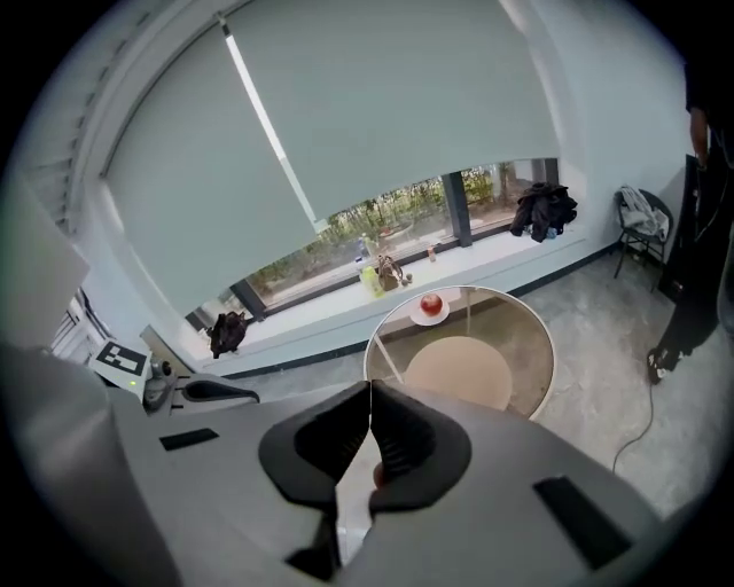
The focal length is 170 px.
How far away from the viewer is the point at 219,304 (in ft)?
4.917

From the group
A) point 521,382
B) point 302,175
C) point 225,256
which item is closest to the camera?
point 521,382

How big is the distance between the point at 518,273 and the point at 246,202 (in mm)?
1838

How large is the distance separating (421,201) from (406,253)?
394 mm

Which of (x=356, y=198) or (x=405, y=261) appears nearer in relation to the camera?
(x=356, y=198)

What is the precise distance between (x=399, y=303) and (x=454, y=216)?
0.722m

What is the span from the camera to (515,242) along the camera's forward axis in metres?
0.973

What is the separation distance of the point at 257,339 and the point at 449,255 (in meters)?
1.582

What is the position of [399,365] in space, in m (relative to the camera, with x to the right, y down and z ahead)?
(0.116, 0.267, 0.627)

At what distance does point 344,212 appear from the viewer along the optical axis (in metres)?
1.116

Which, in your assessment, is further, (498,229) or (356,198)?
(498,229)

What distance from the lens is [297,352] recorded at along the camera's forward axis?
1.284 m

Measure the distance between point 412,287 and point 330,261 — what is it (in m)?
0.669

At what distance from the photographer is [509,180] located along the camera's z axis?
991mm

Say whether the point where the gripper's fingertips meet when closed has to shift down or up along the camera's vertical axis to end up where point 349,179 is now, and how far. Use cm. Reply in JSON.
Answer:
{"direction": "up", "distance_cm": 69.0}

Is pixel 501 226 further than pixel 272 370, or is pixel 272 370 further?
pixel 272 370

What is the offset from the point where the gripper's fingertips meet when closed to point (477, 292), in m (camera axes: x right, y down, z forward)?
(0.490, -0.062, 0.592)

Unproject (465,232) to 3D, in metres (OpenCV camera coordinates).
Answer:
(0.671, -0.439, 1.084)

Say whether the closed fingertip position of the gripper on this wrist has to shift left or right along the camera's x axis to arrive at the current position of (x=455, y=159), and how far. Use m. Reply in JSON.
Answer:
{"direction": "right", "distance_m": 0.511}

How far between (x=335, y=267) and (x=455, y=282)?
886 mm

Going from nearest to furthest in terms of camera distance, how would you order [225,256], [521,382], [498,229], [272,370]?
1. [521,382]
2. [225,256]
3. [498,229]
4. [272,370]

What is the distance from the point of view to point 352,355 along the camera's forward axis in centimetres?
132.8

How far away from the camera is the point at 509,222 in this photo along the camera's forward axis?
3.562 ft

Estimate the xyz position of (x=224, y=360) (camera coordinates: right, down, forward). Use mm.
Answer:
(-1420, 645, 1350)

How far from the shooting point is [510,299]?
587 millimetres

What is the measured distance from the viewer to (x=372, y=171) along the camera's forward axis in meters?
0.833

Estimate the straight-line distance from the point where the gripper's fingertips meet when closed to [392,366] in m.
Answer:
0.572
